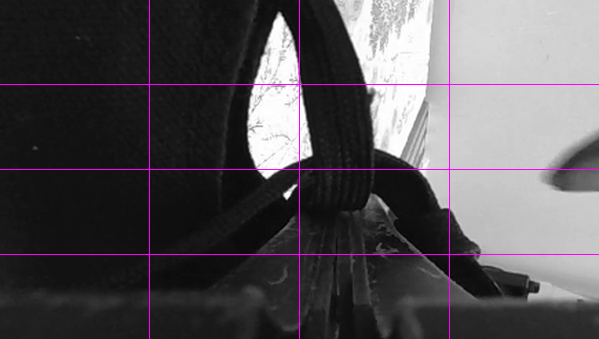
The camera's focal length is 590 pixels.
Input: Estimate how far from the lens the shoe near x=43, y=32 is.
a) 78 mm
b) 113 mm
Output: a
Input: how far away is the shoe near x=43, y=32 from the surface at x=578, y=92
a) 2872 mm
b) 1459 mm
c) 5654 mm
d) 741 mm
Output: d
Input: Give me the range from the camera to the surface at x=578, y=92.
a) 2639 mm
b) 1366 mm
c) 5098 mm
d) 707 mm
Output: d
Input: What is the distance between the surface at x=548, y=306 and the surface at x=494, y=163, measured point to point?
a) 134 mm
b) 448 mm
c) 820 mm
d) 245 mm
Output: c
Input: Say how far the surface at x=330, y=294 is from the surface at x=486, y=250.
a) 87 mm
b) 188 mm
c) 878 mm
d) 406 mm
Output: c
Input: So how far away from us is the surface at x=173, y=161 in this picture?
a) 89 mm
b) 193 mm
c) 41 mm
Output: a
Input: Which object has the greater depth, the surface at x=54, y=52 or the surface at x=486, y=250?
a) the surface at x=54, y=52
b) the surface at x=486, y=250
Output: b
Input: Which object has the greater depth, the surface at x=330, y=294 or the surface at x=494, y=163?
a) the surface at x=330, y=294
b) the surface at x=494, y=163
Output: b
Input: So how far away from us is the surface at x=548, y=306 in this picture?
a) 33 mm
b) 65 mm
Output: a
